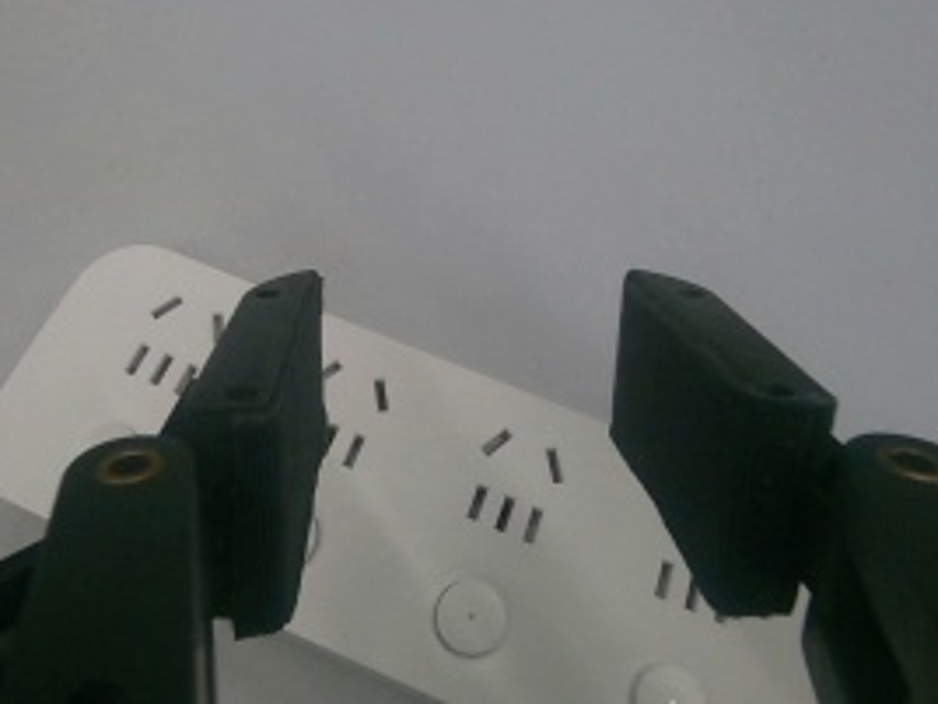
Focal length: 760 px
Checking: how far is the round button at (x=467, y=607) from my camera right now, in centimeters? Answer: ~15.6 cm
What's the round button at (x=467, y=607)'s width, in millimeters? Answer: ~14 mm
